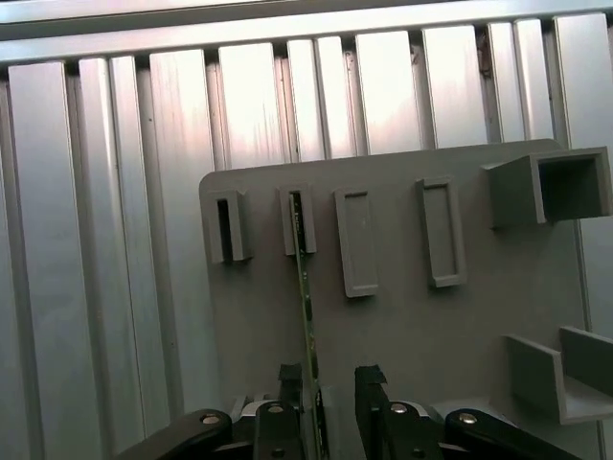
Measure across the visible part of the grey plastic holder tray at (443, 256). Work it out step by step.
Real size ≈ 20.9 cm
Opposite edges: (211, 301), (582, 299)
Size in pixels = sqrt((582 - 211)^2 + (301 - 299)^2) = 371 px
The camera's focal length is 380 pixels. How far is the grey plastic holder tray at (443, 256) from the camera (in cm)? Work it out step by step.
Distance from the camera = focal length * real size / size in pixels = 380 * 20.9 / 371 = 21.4 cm
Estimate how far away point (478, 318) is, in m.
0.211
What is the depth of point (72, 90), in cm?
21.9
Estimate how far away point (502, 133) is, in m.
0.221
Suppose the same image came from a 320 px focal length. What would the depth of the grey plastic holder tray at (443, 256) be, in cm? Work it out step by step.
Distance from the camera = focal length * real size / size in pixels = 320 * 20.9 / 371 = 18.0 cm
